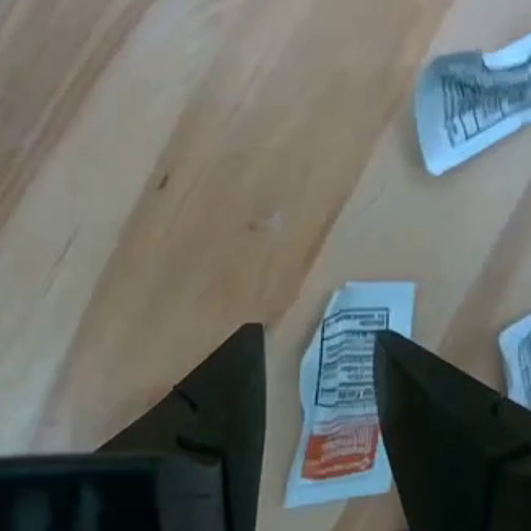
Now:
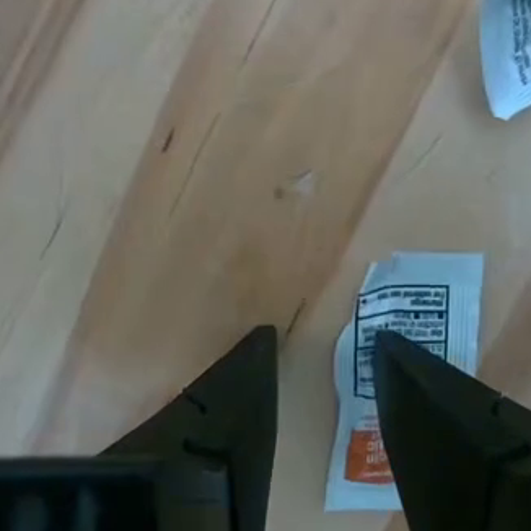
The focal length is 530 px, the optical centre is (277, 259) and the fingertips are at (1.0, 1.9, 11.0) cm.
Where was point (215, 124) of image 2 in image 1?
[203, 169]
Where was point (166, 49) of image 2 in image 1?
[166, 109]
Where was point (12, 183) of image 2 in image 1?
[32, 211]
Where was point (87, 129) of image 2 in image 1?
[97, 170]
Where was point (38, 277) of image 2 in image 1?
[47, 289]
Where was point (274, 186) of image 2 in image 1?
[248, 221]
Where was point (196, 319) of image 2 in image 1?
[179, 331]
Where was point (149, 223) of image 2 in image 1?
[143, 248]
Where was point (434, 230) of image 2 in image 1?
[379, 263]
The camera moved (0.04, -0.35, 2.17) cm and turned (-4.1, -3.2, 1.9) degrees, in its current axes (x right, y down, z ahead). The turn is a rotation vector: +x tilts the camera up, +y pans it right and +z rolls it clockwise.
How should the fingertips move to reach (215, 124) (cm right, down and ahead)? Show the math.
In image 1: (203, 169)
Lens distortion: small, but there's too little parallax to triangulate reliably
Depth by eye ≈ 9.7 cm
Right of the camera = (x - centre x) × depth / focal length = (215 - 277) × 9.7 / 530 = -1.1 cm
Down from the camera = (y - centre y) × depth / focal length = (124 - 259) × 9.7 / 530 = -2.5 cm
Offset = (right, down, depth) - fingertips = (-1.1, -2.5, 9.7) - (1.0, 1.9, 11.0) = (-2.1, -4.4, -1.3) cm
Between the fingers? no
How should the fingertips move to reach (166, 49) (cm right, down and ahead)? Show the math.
In image 1: (166, 109)
Lens distortion: small
Corrected for the turn = (166, 109) rotated by (4.1, 3.2, -1.9) degrees = (189, 72)
Disparity in x = 189 - 166 = 23 px
Pixels from centre = 189 - 277 = -88 px
Depth = (focal length × move right - pixels from centre × move ahead) / disparity = (530 × 0.04 - (-88) × 2.17) / 23 = (21.2 - (-190.96)) / 23 = 212.16 / 23 = 9.2 cm
Right of the camera = (x - centre x) × depth / focal length = (166 - 277) × 9.2 / 530 = -1.9 cm
Down from the camera = (y - centre y) × depth / focal length = (49 - 259) × 9.2 / 530 = -3.6 cm
Offset = (right, down, depth) - fingertips = (-1.9, -3.6, 9.2) - (1.0, 1.9, 11.0) = (-2.9, -5.5, -1.8) cm
Between the fingers? no
